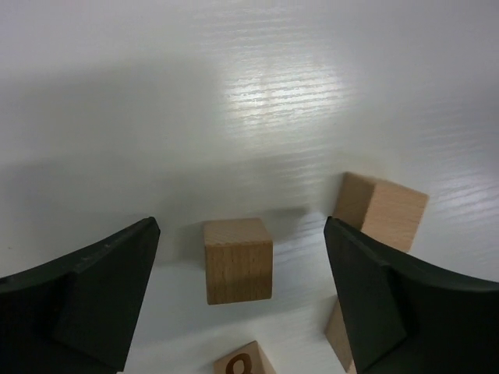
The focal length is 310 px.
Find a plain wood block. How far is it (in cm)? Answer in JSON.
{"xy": [238, 245], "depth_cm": 13.0}
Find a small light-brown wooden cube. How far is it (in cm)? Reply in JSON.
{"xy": [385, 209], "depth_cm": 13.8}
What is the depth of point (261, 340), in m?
0.178
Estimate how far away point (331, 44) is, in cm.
14.3
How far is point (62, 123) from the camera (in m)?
0.132
